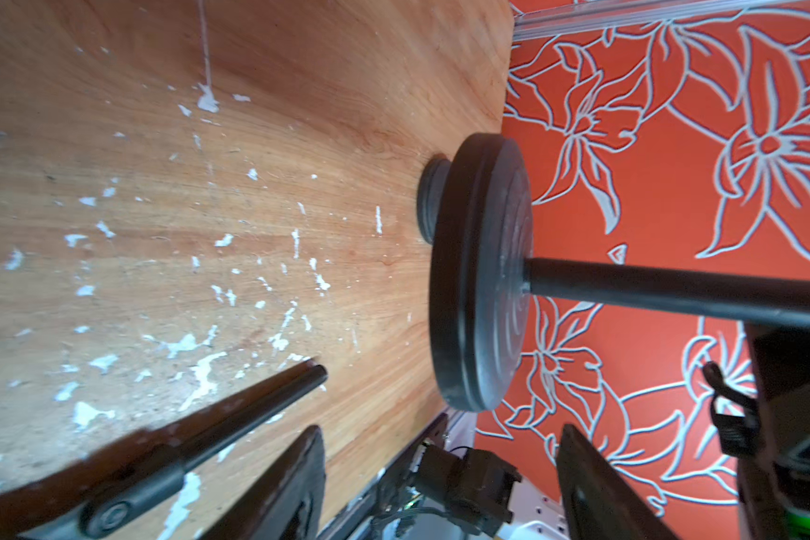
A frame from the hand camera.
How far left or right of the fingertips is the thin black rod at x=197, y=449? No need to be exact. Spell it out.
Left: one hundred forty-three millimetres.

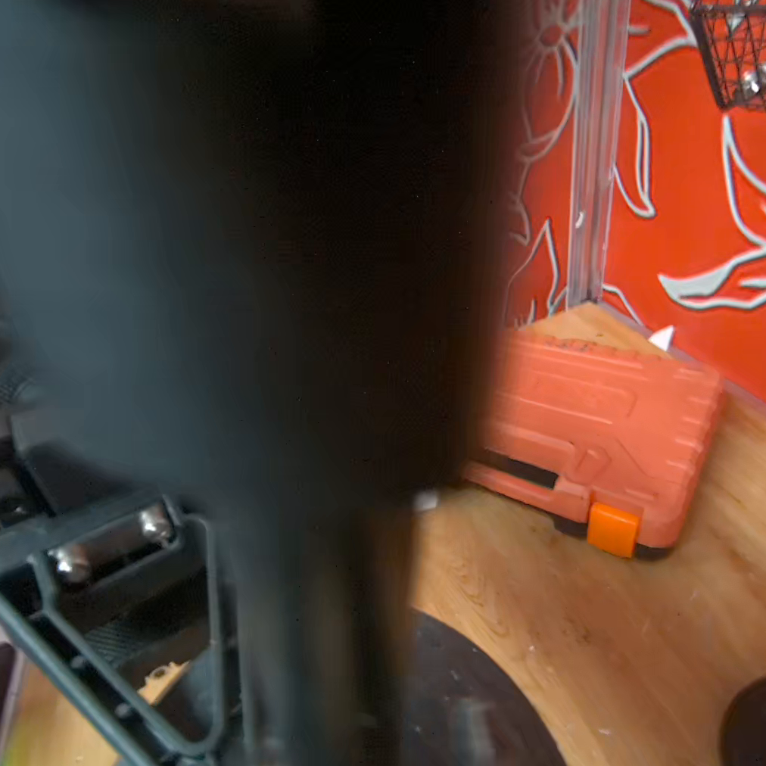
How far left or right of the fingertips is the orange tool case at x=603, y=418? No need to be exact. Spell it out.
Right: one hundred eighty-nine millimetres.

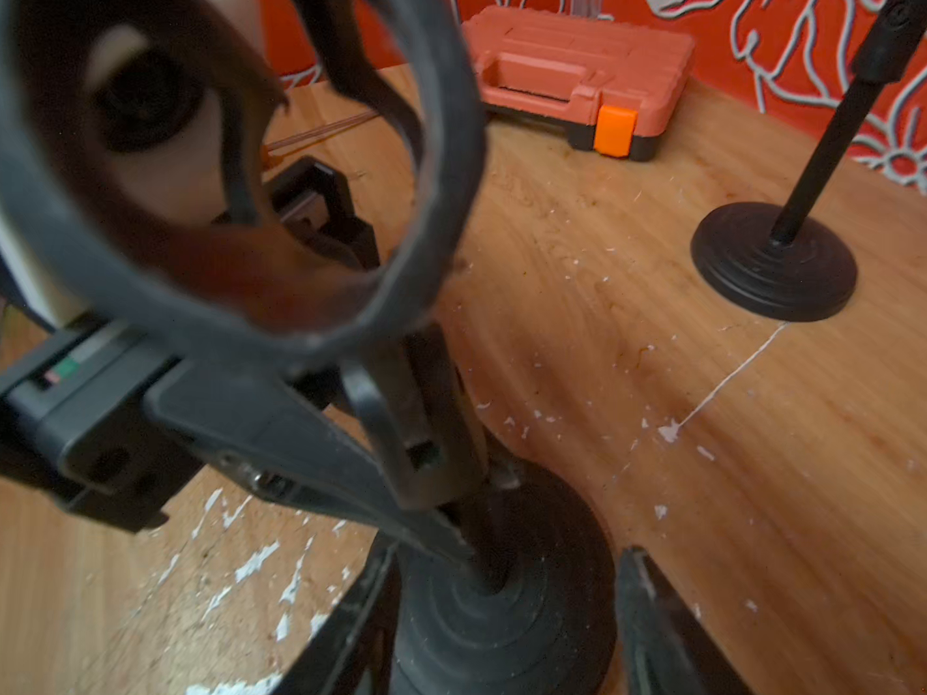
How far left or right of the fingertips is the orange tool case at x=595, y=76? No need to be exact. Spell it out.
Right: seventy-eight millimetres.

